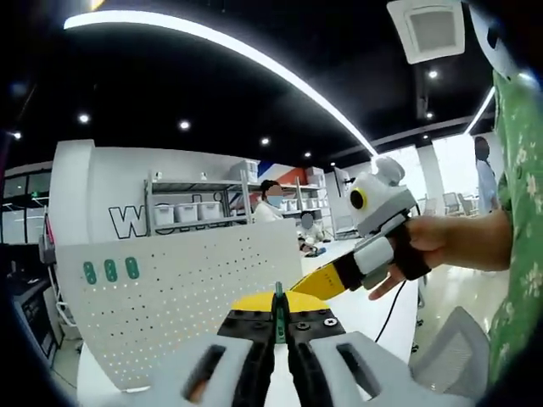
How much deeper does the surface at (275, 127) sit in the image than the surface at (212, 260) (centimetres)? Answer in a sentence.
The gap is 299.9 centimetres.

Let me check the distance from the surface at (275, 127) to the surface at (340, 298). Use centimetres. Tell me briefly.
341.3 centimetres

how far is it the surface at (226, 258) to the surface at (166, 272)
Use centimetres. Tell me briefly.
About 15.7 centimetres.

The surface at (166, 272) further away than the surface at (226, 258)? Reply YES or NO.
NO

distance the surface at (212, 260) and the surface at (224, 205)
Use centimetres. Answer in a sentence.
That's roughly 292.5 centimetres.

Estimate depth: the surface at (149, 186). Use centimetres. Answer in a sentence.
The surface at (149, 186) sits about 172.0 centimetres away.

